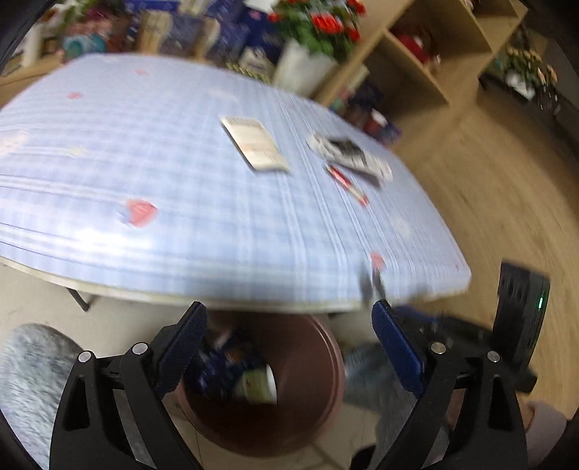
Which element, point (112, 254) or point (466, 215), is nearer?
point (112, 254)

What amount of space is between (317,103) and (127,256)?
70.0 cm

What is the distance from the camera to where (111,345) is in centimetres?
38.8

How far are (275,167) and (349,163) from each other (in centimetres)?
16.9

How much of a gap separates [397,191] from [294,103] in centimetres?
34.2

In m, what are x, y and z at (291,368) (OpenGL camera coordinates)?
(0.007, -0.269, -0.410)

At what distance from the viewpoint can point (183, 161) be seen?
197 mm

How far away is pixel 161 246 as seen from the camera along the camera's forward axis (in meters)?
0.143

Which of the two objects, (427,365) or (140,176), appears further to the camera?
(140,176)

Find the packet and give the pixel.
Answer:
(255, 143)

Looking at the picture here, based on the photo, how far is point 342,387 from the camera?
293 millimetres

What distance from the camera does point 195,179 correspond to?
192mm

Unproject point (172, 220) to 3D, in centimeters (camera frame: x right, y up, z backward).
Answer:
(-9.0, 1.5, -15.6)

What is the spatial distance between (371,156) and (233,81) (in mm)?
362

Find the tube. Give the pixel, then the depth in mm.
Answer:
(347, 184), 326 mm

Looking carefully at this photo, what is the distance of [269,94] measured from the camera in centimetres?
46.2

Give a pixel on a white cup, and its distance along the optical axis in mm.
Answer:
(259, 387), 392 mm

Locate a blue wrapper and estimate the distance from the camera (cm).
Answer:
(216, 361), 33.5 cm

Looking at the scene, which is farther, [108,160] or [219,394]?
[219,394]

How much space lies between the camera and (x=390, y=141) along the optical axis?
82.4cm

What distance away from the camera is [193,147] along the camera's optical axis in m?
0.216
